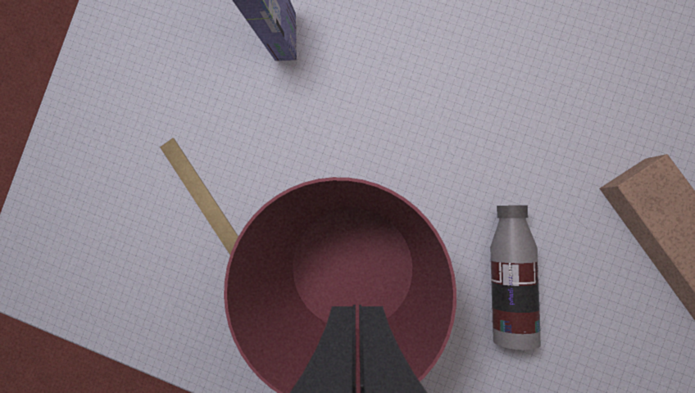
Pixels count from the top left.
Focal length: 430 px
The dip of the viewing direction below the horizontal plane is 85 deg.
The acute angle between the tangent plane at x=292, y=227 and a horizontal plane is 80 deg.
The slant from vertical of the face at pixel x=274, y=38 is 0 deg.
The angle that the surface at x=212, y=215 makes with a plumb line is 90 deg.
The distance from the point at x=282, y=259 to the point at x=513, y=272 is 0.233 m.
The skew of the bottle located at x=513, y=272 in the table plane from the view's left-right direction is 89 deg.
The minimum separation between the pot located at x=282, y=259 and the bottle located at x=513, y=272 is 0.071 m.
